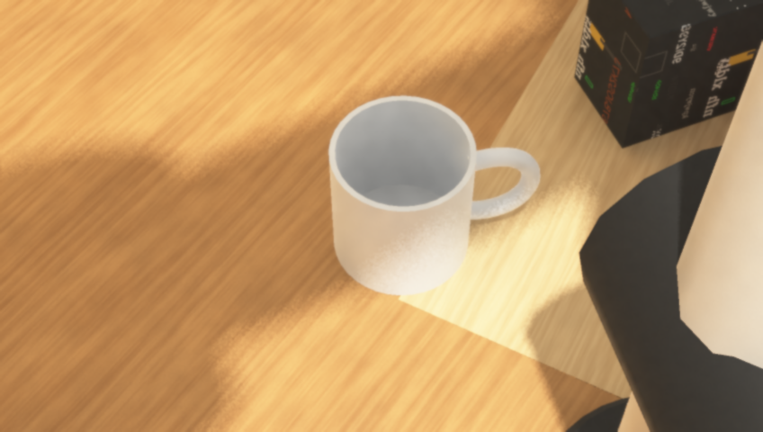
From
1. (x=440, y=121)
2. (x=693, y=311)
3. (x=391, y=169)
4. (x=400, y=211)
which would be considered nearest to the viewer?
(x=693, y=311)

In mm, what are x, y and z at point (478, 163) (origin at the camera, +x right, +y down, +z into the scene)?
(49, -27, 633)

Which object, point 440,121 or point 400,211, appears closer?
point 400,211

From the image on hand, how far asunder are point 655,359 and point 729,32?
12.51 inches

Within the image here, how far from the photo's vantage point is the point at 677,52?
0.666 m

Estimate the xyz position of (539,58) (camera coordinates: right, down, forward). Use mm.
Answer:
(97, -97, 764)

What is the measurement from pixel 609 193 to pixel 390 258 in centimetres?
14.6

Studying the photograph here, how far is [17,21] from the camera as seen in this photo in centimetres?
78.3

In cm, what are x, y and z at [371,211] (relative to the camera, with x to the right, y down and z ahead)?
(-0.5, -0.2, 60.7)

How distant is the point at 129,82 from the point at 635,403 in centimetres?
40.9

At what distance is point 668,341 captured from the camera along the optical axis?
15.79 inches

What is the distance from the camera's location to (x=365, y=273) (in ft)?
2.149

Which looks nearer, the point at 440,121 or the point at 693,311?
the point at 693,311

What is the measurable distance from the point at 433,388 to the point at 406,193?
4.78 inches

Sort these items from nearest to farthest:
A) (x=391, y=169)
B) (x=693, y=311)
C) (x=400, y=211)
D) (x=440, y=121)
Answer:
(x=693, y=311) < (x=400, y=211) < (x=440, y=121) < (x=391, y=169)

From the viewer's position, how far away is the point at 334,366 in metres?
0.639

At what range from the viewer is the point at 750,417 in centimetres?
37.3

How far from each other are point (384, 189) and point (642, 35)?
6.48 inches

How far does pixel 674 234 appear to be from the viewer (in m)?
0.408

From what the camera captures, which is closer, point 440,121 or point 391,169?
point 440,121

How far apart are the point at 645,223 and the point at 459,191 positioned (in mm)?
198

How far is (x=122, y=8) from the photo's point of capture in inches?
31.09

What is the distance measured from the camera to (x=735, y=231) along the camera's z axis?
351mm
